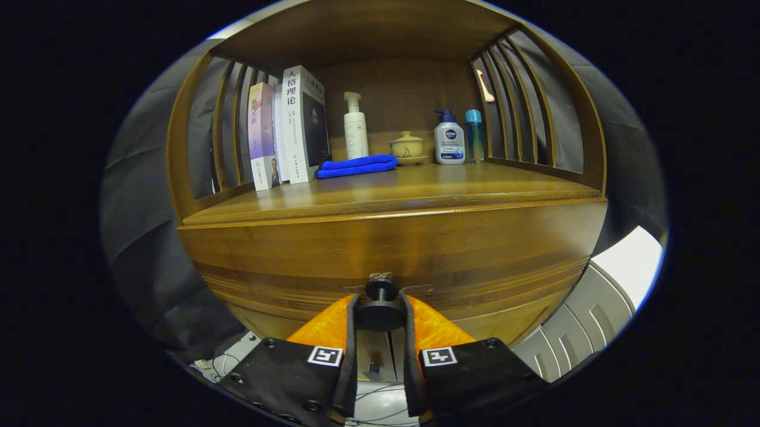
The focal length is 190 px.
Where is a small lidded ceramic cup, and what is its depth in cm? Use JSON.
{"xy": [407, 147], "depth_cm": 35.1}
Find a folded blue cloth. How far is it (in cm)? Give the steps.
Pixel: (356, 165)
Edge pixels: (317, 171), (397, 160)
Size in the image = sqrt((397 - 317)^2 + (171 - 160)^2) = 81 px
Actual size: about 13.2 cm
Distance from the camera = focal length * actual size / size in the image = 190 * 13.2 / 81 = 31.0 cm
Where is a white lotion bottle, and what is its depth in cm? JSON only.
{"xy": [450, 139], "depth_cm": 34.4}
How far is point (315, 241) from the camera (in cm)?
14.0
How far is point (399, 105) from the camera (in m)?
0.395
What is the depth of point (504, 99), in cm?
27.0
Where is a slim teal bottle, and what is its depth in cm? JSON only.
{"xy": [474, 135], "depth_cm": 33.9}
